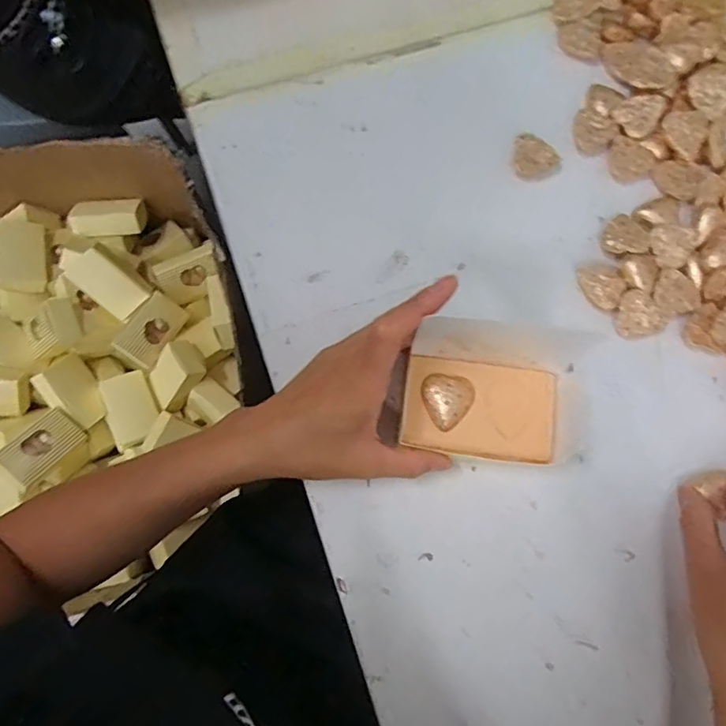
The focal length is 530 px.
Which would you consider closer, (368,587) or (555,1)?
(368,587)

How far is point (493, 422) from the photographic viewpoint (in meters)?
0.331

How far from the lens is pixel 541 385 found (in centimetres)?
33.7

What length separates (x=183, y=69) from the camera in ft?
1.364

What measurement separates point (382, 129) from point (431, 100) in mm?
46

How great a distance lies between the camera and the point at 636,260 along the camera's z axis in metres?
0.374

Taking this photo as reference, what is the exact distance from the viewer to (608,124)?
1.317ft

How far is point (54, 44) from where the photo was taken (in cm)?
60.7

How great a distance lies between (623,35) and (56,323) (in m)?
0.751

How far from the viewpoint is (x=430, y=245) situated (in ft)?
1.282

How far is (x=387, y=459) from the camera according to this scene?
1.032 feet

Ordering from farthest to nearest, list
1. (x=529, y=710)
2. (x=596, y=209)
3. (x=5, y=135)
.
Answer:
(x=5, y=135) → (x=596, y=209) → (x=529, y=710)

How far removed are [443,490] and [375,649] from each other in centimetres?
10.5

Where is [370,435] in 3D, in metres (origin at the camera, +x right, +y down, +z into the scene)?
(0.004, 0.042, 0.310)

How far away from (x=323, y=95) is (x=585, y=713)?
0.462 metres

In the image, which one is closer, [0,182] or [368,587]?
[368,587]

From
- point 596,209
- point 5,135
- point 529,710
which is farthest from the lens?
point 5,135

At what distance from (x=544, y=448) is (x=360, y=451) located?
0.114 metres

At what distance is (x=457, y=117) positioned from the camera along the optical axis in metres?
0.414

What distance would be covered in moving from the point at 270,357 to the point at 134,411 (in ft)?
1.635

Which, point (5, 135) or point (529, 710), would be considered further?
point (5, 135)

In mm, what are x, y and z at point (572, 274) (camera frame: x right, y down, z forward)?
(151, -64, 382)

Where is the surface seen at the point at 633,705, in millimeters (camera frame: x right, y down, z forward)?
(165, 209, 325)
